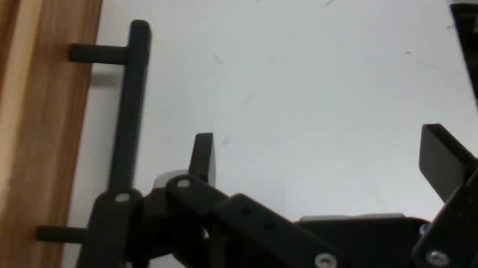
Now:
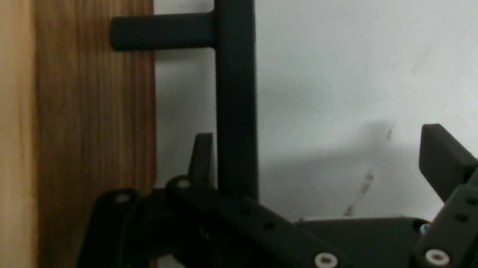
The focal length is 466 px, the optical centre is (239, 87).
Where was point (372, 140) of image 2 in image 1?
[213, 141]
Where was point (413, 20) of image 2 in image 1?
[243, 77]
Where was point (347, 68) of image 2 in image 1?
[204, 99]
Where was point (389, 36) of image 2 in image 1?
[229, 84]
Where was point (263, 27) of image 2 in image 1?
[160, 72]
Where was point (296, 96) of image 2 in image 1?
[173, 112]
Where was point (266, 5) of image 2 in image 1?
[163, 60]
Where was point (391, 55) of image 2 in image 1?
[230, 95]
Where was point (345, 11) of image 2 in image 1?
[207, 68]
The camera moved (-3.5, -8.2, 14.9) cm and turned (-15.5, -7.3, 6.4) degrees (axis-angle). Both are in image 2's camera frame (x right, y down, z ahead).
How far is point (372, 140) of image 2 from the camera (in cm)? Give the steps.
Match in image 1: (213, 141)
Lens distortion: small
Corrected for the turn = (213, 141) rotated by (15.5, 7.3, -6.4) degrees = (272, 13)
Disparity in y = 13 - 140 = -127 px
Pixels from centre = 13 - 87 = -74 px
Depth = (focal length * move down - pixels from centre * move ahead) / disparity = (466 * (-8.2) - (-74) * 14.9) / (-127) = (-3821.2 - (-1102.6)) / (-127) = -2718.6 / (-127) = 21.4 cm
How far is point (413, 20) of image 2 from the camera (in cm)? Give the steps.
Match in image 1: (243, 77)
Lens distortion: small
Corrected for the turn = (243, 77) rotated by (15.5, 7.3, -6.4) degrees = (296, -58)
Disparity in x = 296 - 413 = -117 px
Pixels from centre = 296 - 239 = 57 px
Depth = (focal length * move right - pixels from centre * move ahead) / disparity = (466 * (-3.5) - 57 * 14.9) / (-117) = (-1631 - 849.3) / (-117) = -2480.3 / (-117) = 21.2 cm
